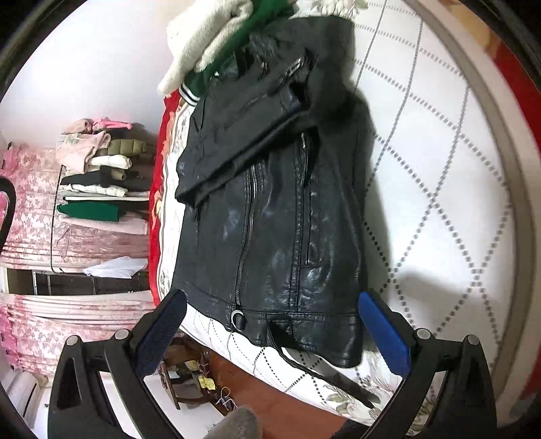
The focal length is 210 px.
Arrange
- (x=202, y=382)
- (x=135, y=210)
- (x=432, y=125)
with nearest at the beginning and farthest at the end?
1. (x=432, y=125)
2. (x=202, y=382)
3. (x=135, y=210)

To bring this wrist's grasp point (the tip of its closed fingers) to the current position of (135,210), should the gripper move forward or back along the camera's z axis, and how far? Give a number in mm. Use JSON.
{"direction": "forward", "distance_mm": 1295}

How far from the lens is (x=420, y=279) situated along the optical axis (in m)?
0.111

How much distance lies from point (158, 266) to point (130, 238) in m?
1.228

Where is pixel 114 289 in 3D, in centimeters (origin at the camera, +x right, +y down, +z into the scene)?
(-141.5, 55.7, 139.4)

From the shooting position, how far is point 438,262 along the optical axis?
102 mm

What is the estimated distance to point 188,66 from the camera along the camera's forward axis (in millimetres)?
306

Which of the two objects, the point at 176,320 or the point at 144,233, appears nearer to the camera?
the point at 176,320

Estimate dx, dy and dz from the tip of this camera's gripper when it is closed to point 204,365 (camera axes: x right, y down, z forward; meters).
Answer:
(-0.511, 1.008, 1.122)

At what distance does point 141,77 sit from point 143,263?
1.463 metres

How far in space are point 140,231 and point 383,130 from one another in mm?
1721

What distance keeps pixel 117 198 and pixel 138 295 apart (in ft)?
2.907

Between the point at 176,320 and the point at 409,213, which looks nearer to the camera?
the point at 176,320

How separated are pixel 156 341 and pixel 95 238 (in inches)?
75.41

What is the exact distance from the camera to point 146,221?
139.1 cm

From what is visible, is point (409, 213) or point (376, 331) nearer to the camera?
point (376, 331)

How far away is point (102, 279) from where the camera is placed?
1.301m

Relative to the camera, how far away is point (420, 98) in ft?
0.353

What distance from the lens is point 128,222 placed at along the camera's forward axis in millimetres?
1348

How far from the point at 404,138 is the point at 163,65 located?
1.414m

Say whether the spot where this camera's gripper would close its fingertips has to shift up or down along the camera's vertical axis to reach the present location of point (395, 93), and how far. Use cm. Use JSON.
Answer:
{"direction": "up", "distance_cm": 15.0}

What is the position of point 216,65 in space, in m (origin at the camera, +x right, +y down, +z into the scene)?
(-0.113, -0.331, 0.313)

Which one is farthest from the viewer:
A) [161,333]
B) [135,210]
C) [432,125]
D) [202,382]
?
[135,210]

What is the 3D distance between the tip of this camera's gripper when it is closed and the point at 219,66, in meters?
0.425

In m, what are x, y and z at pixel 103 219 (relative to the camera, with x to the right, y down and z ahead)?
(-1.302, -0.064, 1.209)

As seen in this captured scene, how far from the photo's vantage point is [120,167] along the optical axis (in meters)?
1.178

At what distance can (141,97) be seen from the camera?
3.492ft
